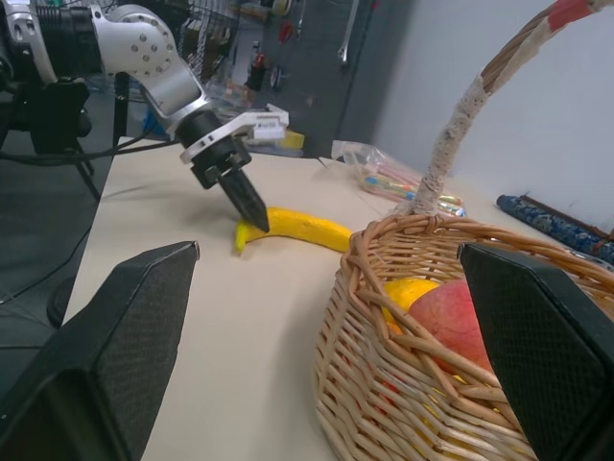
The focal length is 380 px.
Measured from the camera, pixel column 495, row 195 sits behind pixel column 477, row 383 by 723 millimetres.
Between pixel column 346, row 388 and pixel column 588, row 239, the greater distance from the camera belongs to pixel column 588, row 239.
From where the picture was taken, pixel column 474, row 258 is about 96 millimetres away.
